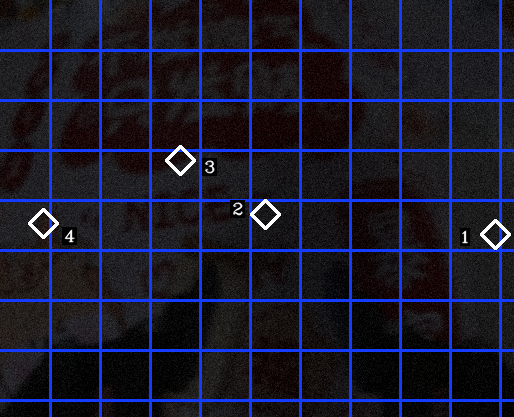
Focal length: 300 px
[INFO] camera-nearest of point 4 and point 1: Point 1.
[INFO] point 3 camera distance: 25 centimeters.
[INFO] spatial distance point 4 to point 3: 15 centimeters.
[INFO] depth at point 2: 24 centimeters.
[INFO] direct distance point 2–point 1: 19 centimeters.
